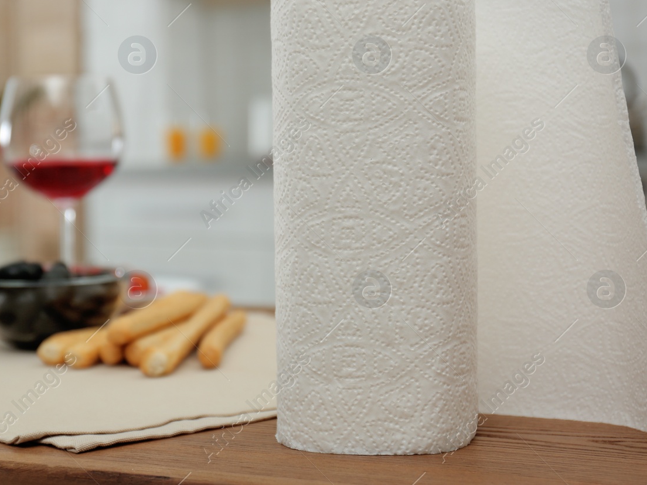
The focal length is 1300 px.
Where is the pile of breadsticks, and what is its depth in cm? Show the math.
Location: (153, 335)
Endpoints: (38, 354), (245, 320)
Span in pixels = √((245 − 38)² + (354 − 320)²) = 210 px
Physical span ≈ 14.6 cm
Depth = focal length × physical span / span in pixels = 1300 × 14.6 / 210 = 90.4 cm
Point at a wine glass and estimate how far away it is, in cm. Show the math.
Location: (60, 140)
Endpoints: (53, 75), (75, 264)
Span in pixels = √((75 − 53)² + (264 − 75)²) = 190 px
Physical span ≈ 15.5 cm
Depth = focal length × physical span / span in pixels = 1300 × 15.5 / 190 = 106.1 cm
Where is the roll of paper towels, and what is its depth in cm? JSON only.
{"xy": [376, 206], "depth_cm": 71.5}
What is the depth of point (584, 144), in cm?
77.1
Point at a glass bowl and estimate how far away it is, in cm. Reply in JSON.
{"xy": [43, 305], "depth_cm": 95.0}
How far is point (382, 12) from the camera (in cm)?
71.3
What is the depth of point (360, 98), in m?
0.71
